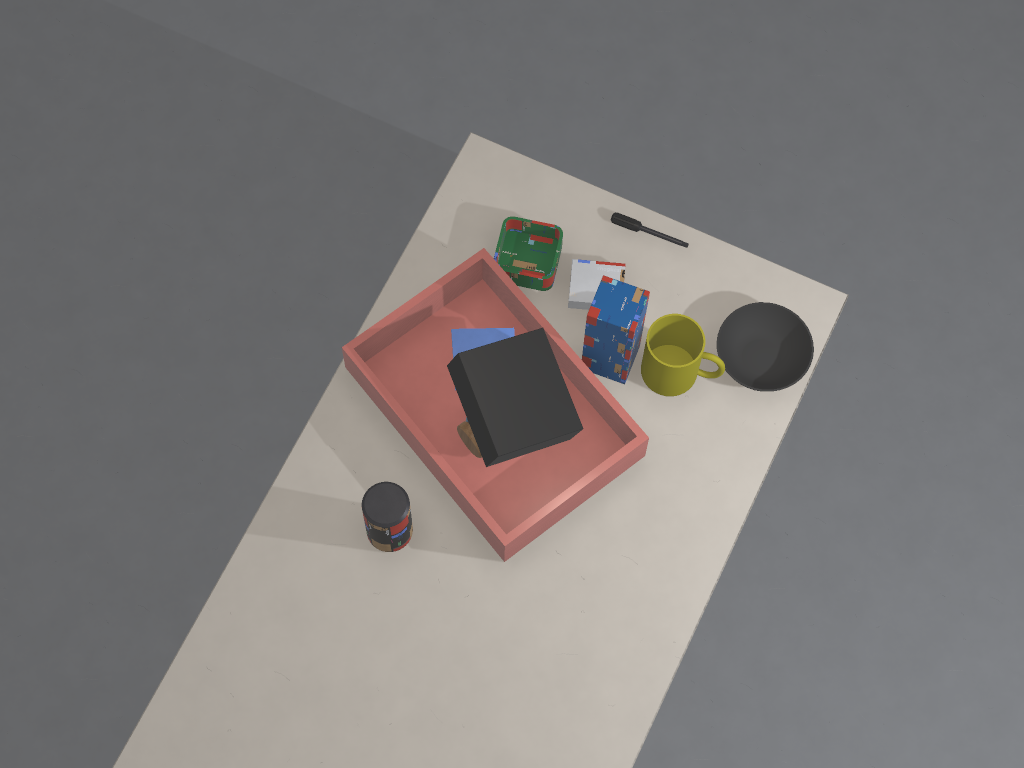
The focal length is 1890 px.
Guess how far the box at pixel x=614, y=329 is from the lens.
Answer:
262 cm
What's the depth to the spot at pixel x=506, y=476?
Answer:
272 cm
What depth does the camera see the screwdriver at pixel x=639, y=226 at?
Answer:
287 cm
Which is nearest the camera out of the spot at pixel x=552, y=413 and the spot at pixel x=375, y=283?
Answer:
The spot at pixel x=552, y=413
Give the depth of the spot at pixel x=395, y=311 relative to the camera.
Answer:
274 cm
